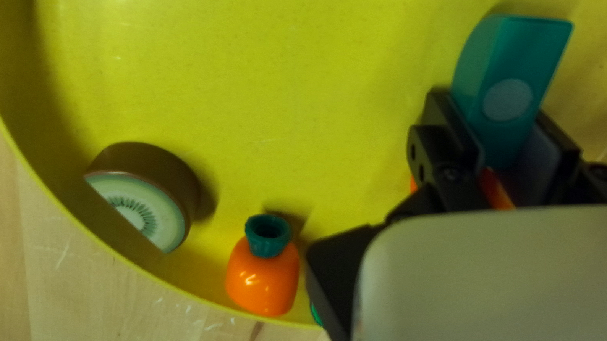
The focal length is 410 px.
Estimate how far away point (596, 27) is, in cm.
13.9
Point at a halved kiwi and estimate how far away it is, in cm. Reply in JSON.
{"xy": [141, 200], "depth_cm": 16.4}
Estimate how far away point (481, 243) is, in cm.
7.2
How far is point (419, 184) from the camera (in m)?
0.134
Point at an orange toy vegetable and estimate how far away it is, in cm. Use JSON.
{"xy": [262, 275], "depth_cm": 17.4}
